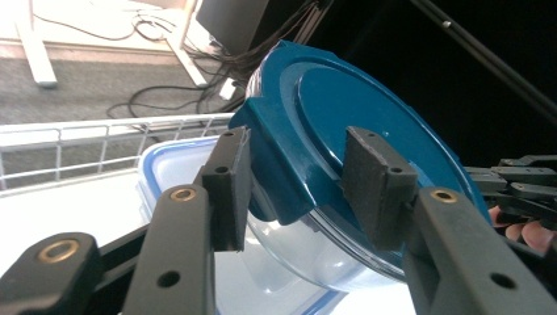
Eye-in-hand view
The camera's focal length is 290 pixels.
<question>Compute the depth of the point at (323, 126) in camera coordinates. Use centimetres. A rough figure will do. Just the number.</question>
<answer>14</answer>
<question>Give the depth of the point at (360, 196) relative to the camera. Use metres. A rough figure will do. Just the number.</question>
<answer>0.10</answer>
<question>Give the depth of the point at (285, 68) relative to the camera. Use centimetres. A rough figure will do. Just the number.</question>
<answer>17</answer>
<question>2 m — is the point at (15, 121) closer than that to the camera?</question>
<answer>yes</answer>
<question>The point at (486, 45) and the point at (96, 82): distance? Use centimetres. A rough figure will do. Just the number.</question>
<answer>158</answer>
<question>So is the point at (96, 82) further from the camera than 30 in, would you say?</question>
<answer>yes</answer>
